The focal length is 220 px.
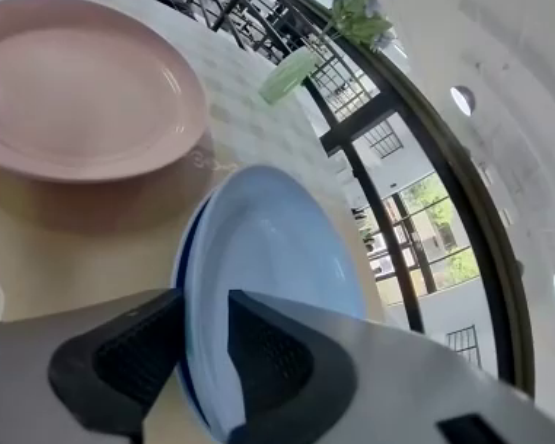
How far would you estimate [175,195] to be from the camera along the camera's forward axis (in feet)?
0.556

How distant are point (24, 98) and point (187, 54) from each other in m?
0.272

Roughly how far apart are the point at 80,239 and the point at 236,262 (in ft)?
0.385

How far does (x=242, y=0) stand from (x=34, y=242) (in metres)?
1.782

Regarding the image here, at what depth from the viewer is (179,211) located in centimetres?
16.7

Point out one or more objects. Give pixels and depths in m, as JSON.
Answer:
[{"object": "pink plate", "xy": [58, 90], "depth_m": 0.102}]

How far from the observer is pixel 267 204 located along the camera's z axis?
0.718ft

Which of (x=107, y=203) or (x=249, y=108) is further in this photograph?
(x=249, y=108)

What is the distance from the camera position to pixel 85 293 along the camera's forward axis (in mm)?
95

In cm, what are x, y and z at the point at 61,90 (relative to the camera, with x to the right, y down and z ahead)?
(-17.6, -10.8, 10.5)

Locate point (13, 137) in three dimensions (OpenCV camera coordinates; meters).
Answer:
(-0.173, -0.051, 0.071)

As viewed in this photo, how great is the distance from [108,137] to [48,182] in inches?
2.54

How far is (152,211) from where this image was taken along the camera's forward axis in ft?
0.484

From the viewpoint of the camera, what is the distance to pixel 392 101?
1.703ft

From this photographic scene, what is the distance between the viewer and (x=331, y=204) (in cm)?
42.4

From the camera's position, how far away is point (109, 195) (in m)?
0.124

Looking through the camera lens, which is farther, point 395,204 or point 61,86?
point 395,204

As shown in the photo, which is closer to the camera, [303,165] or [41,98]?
[41,98]
